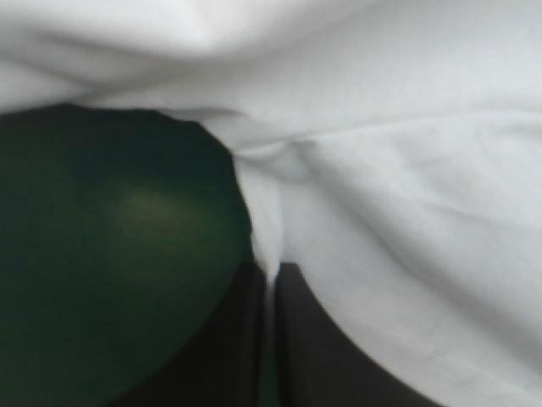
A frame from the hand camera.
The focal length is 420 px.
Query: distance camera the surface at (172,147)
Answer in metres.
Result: 0.100 metres
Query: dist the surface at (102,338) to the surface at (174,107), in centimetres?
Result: 7.4 centimetres
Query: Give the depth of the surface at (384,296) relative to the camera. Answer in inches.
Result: 4.8 inches
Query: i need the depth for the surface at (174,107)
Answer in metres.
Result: 0.094 metres
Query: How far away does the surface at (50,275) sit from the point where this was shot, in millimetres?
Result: 114 millimetres
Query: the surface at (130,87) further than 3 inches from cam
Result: yes
